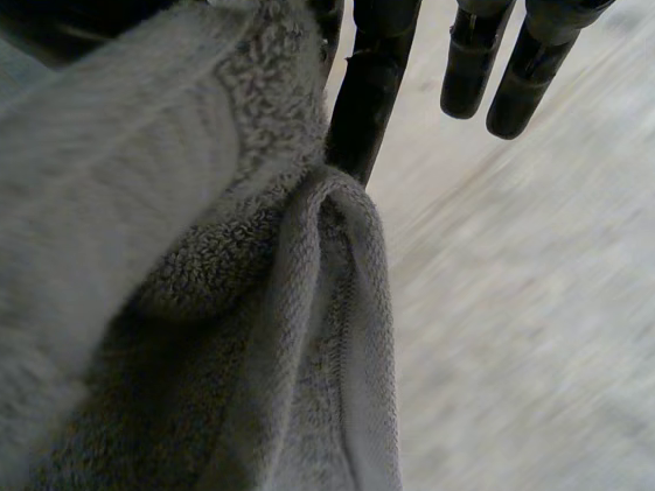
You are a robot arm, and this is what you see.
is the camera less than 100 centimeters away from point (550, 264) yes
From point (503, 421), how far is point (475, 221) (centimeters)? about 24.4 centimeters
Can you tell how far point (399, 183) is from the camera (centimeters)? about 64.6 centimeters
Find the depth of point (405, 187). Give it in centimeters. about 64.1 centimeters
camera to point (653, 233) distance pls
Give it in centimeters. about 53.7 centimeters
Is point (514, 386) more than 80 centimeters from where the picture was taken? no
